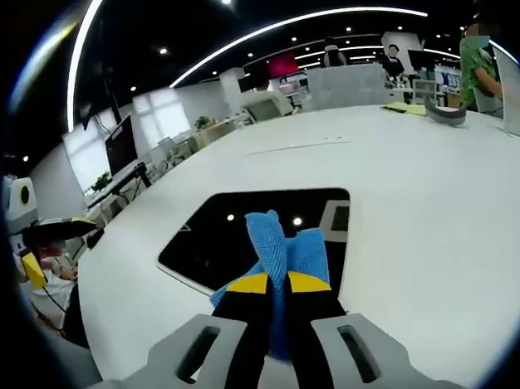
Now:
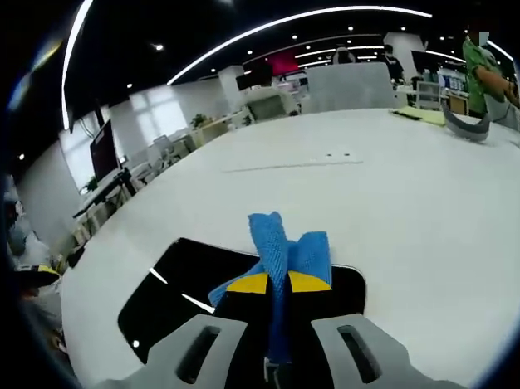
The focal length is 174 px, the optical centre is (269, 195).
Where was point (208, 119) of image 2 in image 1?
[211, 120]
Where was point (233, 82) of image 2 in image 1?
[235, 84]
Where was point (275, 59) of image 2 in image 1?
[276, 60]
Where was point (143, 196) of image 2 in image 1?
[167, 183]
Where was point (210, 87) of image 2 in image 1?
[212, 90]
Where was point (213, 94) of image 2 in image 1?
[215, 97]
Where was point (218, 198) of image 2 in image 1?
[272, 169]
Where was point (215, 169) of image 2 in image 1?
[251, 152]
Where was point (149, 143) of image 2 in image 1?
[153, 145]
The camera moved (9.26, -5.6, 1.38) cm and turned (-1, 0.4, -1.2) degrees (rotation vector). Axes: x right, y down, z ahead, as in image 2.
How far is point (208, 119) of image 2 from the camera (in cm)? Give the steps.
Match in image 1: (211, 120)
Lens distortion: too large to triangulate
Depth by eye ~ 344.4 cm
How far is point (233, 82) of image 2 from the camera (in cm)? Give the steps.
Match in image 1: (235, 84)
Lens distortion: too large to triangulate
Depth by eye ~ 461.0 cm
